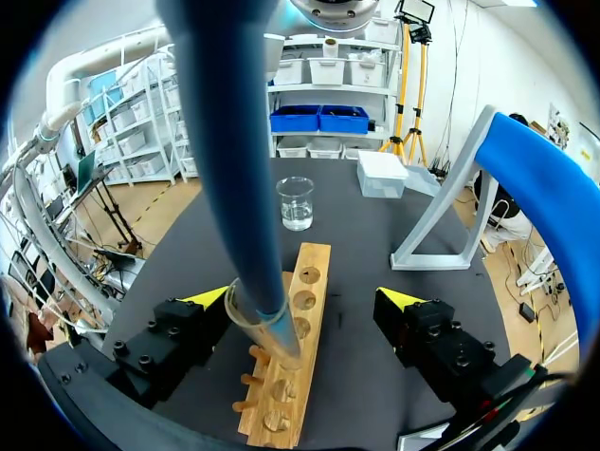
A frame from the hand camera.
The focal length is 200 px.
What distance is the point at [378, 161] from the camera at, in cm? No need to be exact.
45 centimetres
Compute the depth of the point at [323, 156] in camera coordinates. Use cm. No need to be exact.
179 centimetres
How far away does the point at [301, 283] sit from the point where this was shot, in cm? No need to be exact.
20 centimetres
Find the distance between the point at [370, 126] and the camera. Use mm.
1566 millimetres
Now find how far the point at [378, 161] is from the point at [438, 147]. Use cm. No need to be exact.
223 centimetres
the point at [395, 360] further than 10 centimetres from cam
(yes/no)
Yes
